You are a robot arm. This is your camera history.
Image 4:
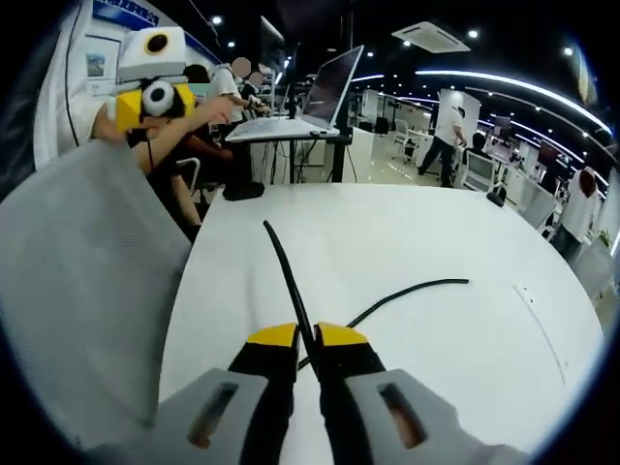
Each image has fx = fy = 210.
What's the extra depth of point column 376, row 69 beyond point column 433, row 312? Along the depth axis, point column 376, row 69 lies beyond point column 433, row 312 by 369.6 cm.
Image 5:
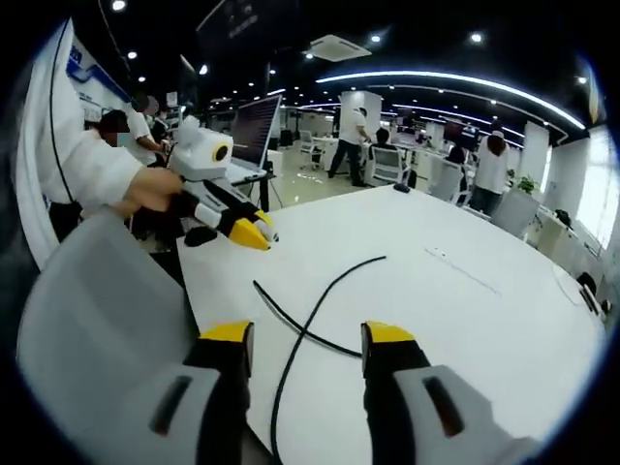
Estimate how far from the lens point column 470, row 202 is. Point column 470, row 202 has a depth from the camera of 194.3 cm.
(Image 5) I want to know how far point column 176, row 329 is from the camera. Seen from the camera, point column 176, row 329 lies at a depth of 25.3 cm.
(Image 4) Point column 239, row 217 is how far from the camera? The scene depth at point column 239, row 217 is 38.1 cm.
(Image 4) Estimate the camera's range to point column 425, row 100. The range from the camera to point column 425, row 100 is 397.2 cm.
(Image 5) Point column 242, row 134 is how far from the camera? The depth of point column 242, row 134 is 65.4 cm.
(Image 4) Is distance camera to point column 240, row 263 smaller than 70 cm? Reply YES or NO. YES
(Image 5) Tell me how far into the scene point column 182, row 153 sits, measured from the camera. In camera coordinates, point column 182, row 153 has a depth of 20.0 cm.
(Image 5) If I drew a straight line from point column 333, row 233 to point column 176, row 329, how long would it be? Between point column 333, row 233 and point column 176, row 329, the distance is 45.8 cm.
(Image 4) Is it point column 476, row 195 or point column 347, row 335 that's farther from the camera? Looking at point column 476, row 195 and point column 347, row 335, the one further back is point column 476, row 195.
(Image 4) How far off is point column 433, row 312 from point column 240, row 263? The real-world distance between point column 240, row 263 and point column 433, row 312 is approximately 27.6 cm.
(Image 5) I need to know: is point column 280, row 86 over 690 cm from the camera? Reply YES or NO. NO
